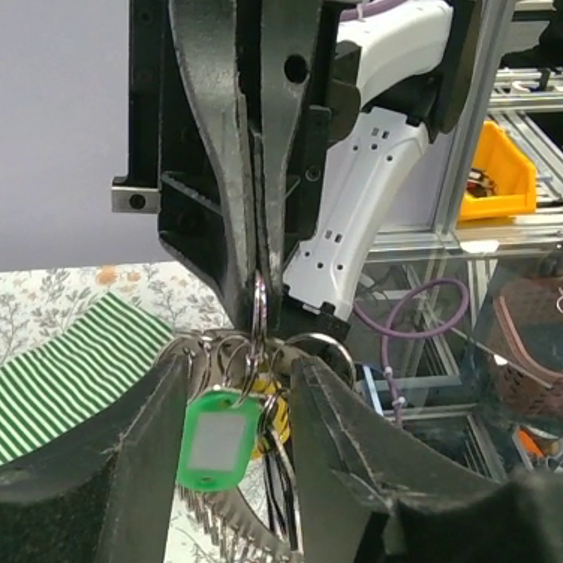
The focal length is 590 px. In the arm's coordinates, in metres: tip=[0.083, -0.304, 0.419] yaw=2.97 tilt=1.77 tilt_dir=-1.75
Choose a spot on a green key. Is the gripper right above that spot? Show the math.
Green key: pixel (220, 428)
Where the gripper would land: (234, 370)
Gap right in the image ≈ -0.004 m
Gap up in the image ≈ -0.006 m
Image right, in the arm's axes = (cos(yaw), sin(yaw)) = (cos(2.97), sin(2.97)) = (-0.985, 0.171)
Image up, in the arm's axes = (-sin(yaw), cos(yaw)) = (-0.171, -0.985)
Move = gap right × image right + gap up × image up = -0.004 × (-0.985, 0.171) + (-0.006) × (-0.171, -0.985) = (0.005, 0.005) m
Target = tip + move = (0.083, -0.304) + (0.005, 0.005) = (0.088, -0.299) m
Distance to move = √(0.005² + 0.005²) = 0.007 m
Lined up (within 0.02 m)? 0.007 < 0.02, so yes
